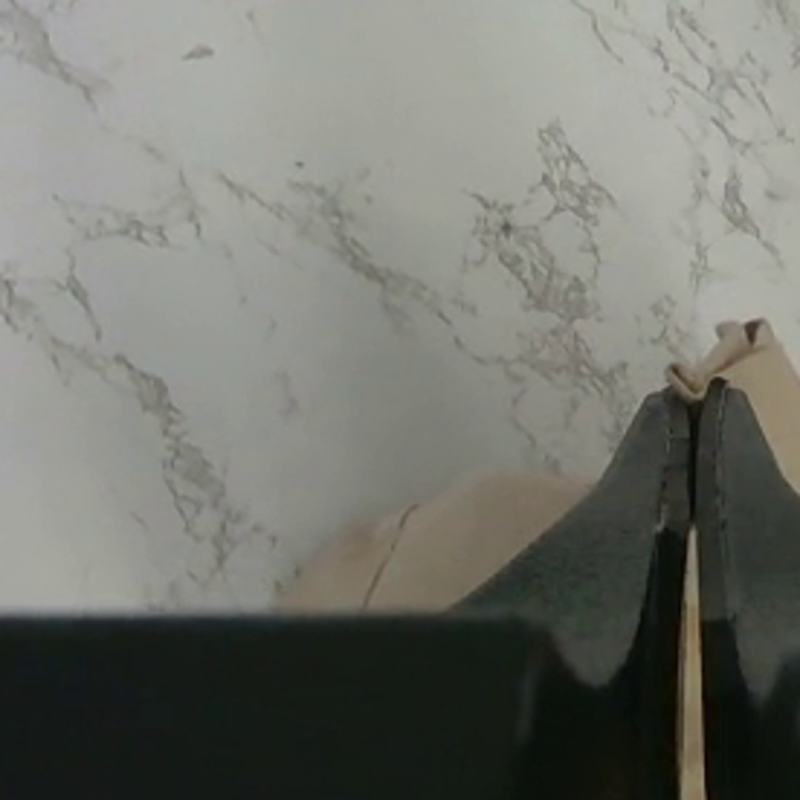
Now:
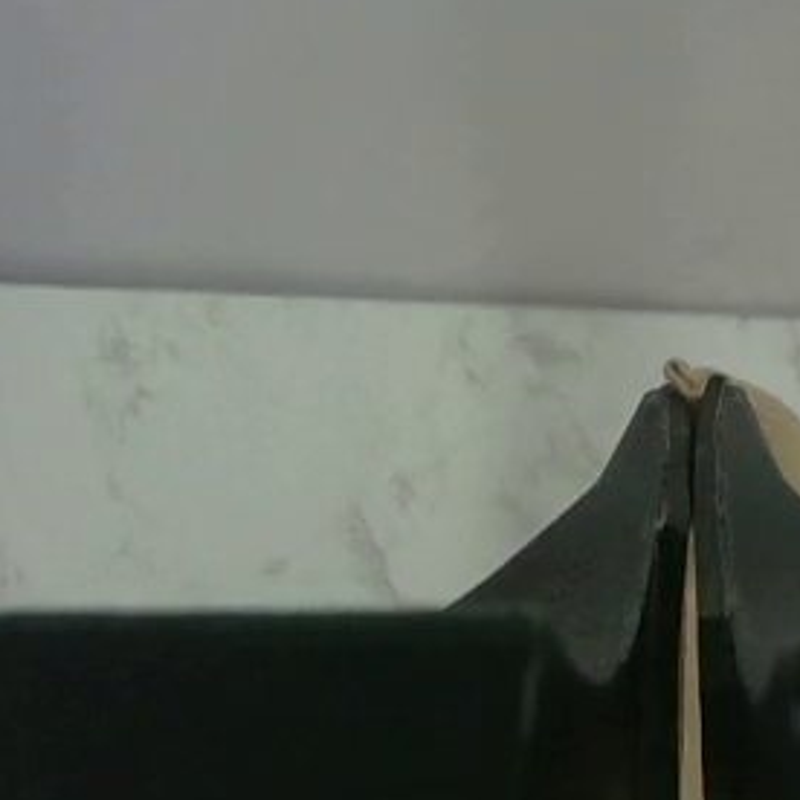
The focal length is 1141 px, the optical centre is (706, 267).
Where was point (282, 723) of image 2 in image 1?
on the gripper
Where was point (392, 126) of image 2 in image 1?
out of view
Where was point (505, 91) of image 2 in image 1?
out of view
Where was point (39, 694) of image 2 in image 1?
on the gripper
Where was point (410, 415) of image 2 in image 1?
out of view
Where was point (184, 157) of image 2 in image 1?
out of view
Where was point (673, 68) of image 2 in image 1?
out of view
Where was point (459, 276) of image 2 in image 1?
out of view
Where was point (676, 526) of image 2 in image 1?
on the gripper
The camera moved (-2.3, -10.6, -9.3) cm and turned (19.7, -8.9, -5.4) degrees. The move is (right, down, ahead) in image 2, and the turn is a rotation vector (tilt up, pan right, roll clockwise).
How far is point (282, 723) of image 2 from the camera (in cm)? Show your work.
Same point in image 1: it moves with the camera, so can't triangulate
Depth: about 3.2 cm
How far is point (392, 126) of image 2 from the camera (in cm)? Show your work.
Same point in image 1: out of view, so can't triangulate
Depth: about 55.1 cm
